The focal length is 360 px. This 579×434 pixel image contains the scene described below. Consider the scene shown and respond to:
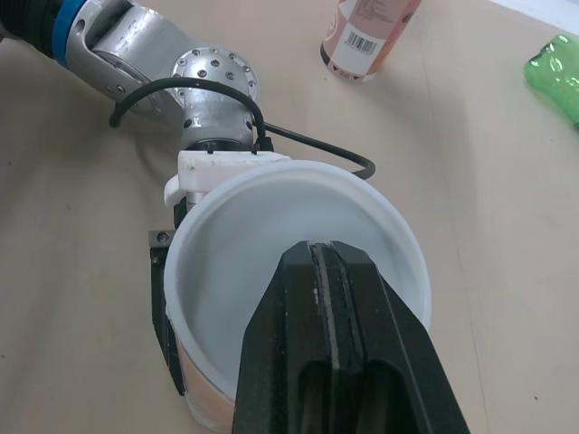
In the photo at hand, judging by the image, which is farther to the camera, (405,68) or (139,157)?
(405,68)

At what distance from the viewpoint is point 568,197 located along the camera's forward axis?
14.48 inches

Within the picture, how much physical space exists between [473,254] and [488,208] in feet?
0.189

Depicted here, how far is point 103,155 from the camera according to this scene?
0.250m

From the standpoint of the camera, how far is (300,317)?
62mm

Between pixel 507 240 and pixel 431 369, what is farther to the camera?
pixel 507 240

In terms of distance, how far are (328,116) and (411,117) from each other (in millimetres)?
92

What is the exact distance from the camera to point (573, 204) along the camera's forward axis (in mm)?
365

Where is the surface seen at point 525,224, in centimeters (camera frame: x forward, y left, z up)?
(33.2, -22.5, -0.7)

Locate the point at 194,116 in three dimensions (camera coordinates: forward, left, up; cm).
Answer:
(20.7, 5.7, 6.0)

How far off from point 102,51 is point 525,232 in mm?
372

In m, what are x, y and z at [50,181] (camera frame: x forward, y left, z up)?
(0.232, 0.160, 0.024)

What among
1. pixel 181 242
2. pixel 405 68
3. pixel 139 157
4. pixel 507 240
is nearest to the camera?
pixel 181 242

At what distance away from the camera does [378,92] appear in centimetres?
36.0

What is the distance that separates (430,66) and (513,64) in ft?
0.476

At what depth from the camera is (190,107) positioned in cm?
21.1

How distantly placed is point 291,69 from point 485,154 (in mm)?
217

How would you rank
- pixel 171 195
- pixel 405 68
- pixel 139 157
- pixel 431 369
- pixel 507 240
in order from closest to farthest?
pixel 431 369 → pixel 171 195 → pixel 139 157 → pixel 507 240 → pixel 405 68

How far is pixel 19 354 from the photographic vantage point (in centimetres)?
18.7

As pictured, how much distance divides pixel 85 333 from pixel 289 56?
29.5 cm

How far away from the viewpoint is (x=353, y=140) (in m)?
0.321

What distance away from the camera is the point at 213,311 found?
91 millimetres

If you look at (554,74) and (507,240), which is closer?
(507,240)
